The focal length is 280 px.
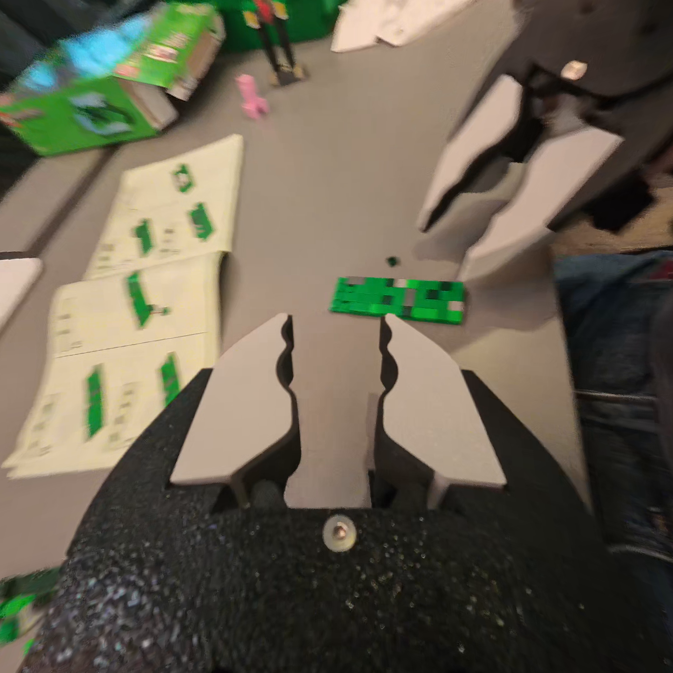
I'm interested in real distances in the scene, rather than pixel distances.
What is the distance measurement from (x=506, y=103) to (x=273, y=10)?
371 mm

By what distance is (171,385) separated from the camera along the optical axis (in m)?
0.233

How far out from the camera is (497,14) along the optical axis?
362 mm

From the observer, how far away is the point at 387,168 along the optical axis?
286 mm

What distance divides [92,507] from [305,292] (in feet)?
0.661

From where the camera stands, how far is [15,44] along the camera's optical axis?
2.203 m

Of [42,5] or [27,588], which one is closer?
[27,588]

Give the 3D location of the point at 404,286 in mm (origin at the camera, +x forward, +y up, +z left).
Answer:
(216, 39, -52)

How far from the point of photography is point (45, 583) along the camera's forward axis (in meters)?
0.182

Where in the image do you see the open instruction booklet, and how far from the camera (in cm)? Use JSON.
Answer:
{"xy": [145, 291], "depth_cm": 26.7}

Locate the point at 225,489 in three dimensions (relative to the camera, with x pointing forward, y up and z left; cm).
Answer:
(6.1, -3.3, 2.4)

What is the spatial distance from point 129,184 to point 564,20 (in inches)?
18.71

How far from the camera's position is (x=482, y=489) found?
2.39 inches

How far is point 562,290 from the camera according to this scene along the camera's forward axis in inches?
10.76

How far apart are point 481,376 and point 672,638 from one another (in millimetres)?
160

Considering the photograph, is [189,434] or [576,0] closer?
[189,434]

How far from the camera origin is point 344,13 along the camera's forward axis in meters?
0.421

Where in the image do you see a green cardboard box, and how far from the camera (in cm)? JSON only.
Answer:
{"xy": [91, 83], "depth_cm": 38.2}

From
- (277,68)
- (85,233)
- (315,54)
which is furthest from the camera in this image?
(315,54)
